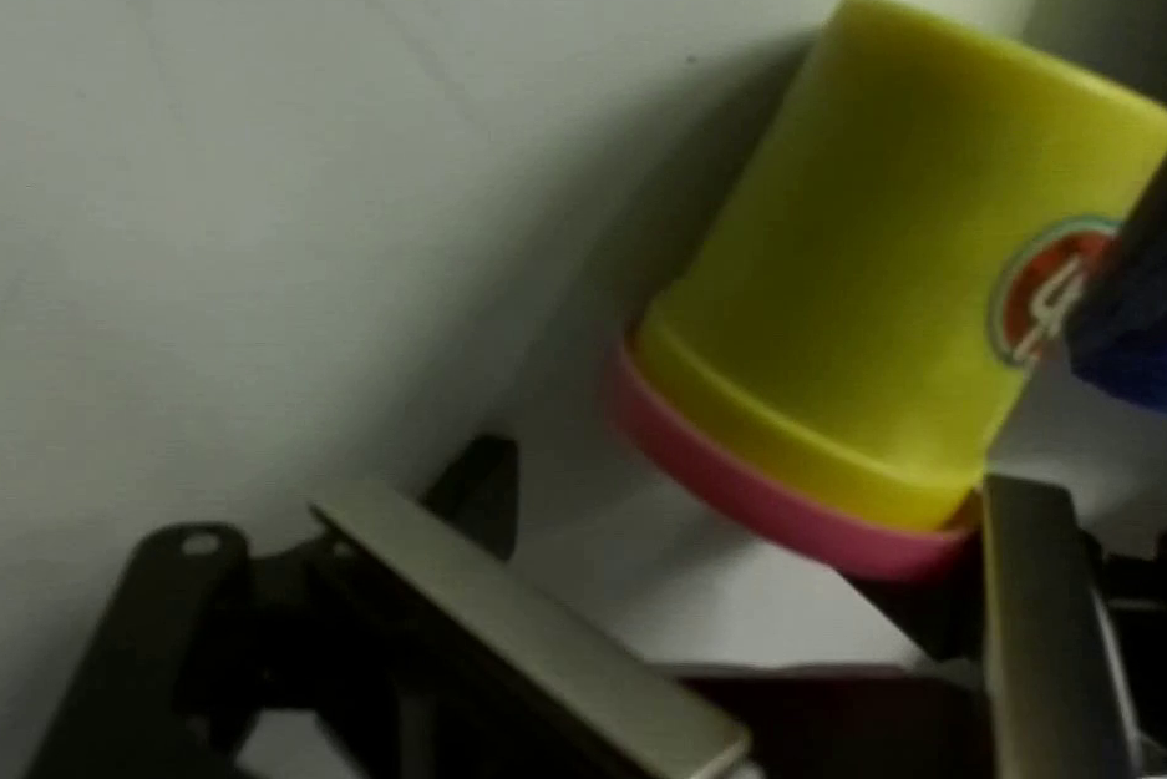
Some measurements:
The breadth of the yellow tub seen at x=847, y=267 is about 0.039 meters.
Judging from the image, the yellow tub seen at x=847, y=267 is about 0.058 meters long.
